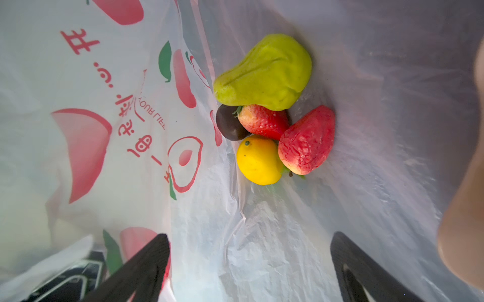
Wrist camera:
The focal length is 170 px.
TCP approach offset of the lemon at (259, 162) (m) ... 0.124
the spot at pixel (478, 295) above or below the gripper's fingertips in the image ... below
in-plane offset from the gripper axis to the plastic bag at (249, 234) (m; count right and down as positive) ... 0.009, 0.174
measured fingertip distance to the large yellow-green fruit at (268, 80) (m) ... 0.120
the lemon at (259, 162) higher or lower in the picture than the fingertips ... higher
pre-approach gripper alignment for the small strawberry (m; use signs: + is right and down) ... 0.025, -0.021
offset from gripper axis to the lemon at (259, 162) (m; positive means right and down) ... 0.020, 0.028
